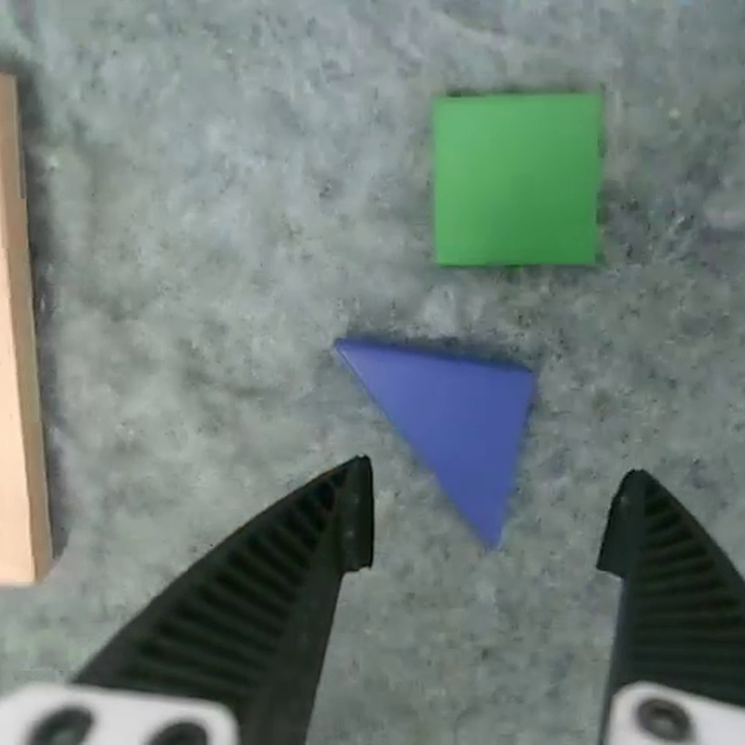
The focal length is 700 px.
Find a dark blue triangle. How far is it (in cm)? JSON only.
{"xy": [450, 416], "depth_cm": 17.3}
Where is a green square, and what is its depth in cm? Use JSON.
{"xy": [519, 177], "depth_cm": 15.5}
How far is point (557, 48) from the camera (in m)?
0.15
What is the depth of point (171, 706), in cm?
7.3
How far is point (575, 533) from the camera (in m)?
0.19
